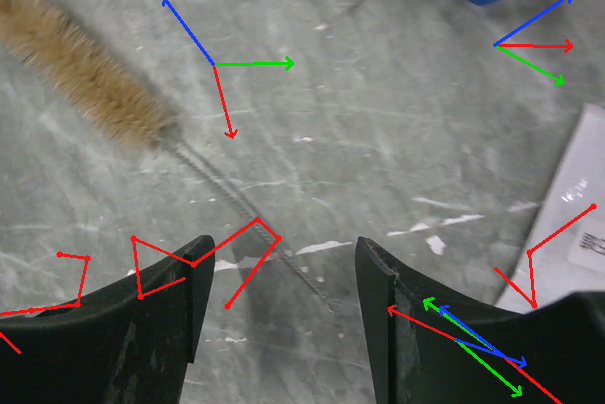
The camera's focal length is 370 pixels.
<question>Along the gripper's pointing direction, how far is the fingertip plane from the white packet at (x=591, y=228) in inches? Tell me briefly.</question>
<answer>0.3in from the fingertips.</answer>
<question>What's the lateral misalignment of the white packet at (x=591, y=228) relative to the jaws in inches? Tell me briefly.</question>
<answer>It's 5.1in to the right.</answer>
